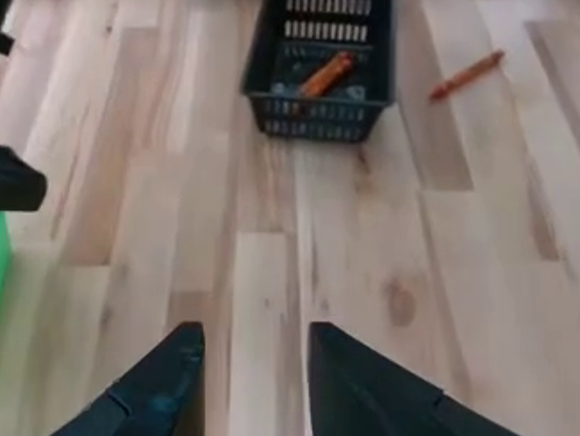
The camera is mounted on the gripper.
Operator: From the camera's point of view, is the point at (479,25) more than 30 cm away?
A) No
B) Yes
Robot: B)
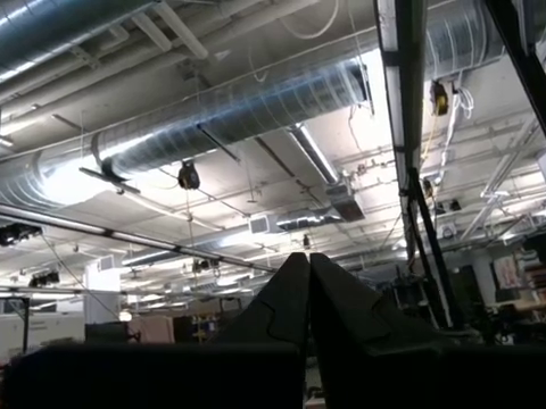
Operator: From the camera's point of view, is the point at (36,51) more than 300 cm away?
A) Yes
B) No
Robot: B)
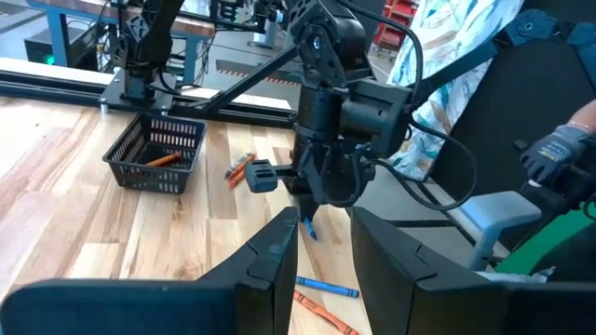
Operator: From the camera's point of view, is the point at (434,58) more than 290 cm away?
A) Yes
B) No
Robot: B)
